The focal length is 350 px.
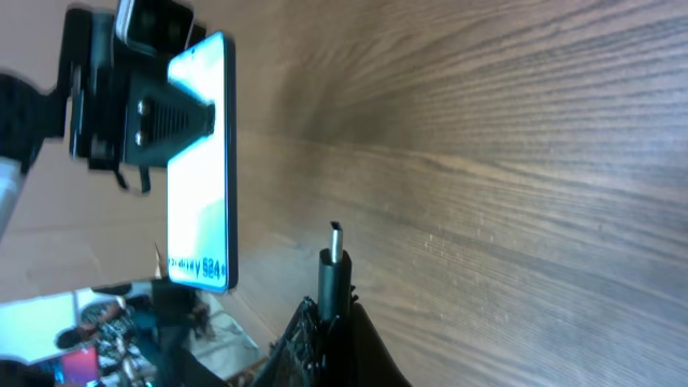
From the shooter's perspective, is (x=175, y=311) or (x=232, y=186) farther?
(x=175, y=311)

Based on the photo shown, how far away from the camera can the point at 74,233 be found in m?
0.755

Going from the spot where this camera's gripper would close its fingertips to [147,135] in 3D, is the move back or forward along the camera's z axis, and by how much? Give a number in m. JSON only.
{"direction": "forward", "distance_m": 0.138}

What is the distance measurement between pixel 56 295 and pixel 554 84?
969mm

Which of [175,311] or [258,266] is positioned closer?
[258,266]

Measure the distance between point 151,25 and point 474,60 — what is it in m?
0.259

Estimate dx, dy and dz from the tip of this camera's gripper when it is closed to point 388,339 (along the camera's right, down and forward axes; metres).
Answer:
(0.056, 0.140, 0.319)

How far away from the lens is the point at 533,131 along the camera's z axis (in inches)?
10.69

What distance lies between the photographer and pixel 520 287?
0.948 ft

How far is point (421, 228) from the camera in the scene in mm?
364

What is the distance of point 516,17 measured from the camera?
0.275m

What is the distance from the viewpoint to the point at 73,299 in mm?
3308

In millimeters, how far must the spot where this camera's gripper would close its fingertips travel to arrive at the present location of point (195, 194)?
160

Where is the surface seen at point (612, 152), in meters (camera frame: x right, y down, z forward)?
(0.184, -0.027, 0.234)

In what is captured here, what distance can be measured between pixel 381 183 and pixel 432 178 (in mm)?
72

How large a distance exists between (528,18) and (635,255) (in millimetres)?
187

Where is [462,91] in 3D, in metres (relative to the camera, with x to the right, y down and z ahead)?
(0.110, -0.091, 0.316)

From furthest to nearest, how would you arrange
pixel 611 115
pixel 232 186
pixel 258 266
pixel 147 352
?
pixel 147 352 → pixel 258 266 → pixel 611 115 → pixel 232 186

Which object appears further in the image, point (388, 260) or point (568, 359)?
point (388, 260)

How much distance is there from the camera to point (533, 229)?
0.909 ft

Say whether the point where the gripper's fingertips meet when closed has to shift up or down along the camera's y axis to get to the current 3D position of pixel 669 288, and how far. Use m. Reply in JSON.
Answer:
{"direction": "down", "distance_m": 0.026}

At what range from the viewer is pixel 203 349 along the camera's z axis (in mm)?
3205

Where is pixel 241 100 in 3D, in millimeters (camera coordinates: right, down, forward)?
(-194, -178, 678)

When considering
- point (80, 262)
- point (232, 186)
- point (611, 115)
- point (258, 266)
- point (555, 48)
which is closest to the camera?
point (232, 186)

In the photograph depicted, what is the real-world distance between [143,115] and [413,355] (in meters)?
0.350

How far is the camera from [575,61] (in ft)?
0.809

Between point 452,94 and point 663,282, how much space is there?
0.208 m
